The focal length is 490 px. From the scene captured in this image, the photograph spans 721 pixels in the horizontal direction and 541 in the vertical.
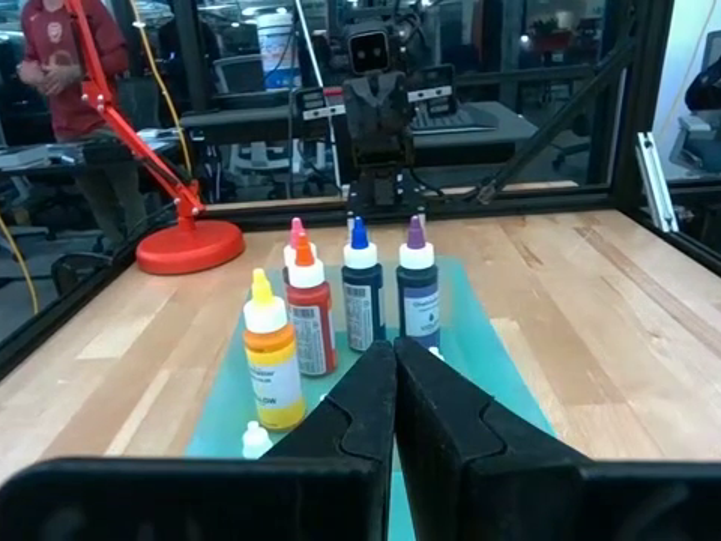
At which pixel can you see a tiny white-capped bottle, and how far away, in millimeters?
(256, 439), 321 millimeters

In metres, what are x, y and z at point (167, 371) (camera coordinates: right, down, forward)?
(-0.172, 0.090, 0.427)

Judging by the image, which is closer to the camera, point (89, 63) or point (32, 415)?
point (32, 415)

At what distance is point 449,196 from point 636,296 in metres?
0.33

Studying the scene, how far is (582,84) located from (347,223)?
1.252 feet

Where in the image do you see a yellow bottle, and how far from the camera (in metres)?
(266, 353), 0.333 metres

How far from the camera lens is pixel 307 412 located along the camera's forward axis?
0.37 m

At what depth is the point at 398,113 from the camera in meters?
0.56

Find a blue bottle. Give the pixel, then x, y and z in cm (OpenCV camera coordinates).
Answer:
(361, 301), at (0.0, 2.7, 42.1)

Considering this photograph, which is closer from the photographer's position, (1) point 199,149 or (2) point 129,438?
(2) point 129,438

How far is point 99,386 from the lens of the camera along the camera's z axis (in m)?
0.41

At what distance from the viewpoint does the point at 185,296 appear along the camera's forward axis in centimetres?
56.4

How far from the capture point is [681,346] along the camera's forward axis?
0.41m

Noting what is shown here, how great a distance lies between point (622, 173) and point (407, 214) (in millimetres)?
313

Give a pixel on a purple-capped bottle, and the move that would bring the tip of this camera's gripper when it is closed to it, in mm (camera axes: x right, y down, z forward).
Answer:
(418,293), offset (39, -1, 289)

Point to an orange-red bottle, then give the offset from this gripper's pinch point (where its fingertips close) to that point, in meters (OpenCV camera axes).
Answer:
(308, 313), offset (-0.050, 0.014, 0.280)

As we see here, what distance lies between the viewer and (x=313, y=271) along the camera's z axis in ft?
1.25

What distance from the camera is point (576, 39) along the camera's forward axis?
2.82 meters

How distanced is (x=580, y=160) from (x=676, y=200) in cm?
15.1

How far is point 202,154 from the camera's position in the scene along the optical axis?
1074 mm

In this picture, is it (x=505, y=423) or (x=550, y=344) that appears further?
(x=550, y=344)

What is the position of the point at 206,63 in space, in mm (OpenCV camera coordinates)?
(-318, -425, 994)
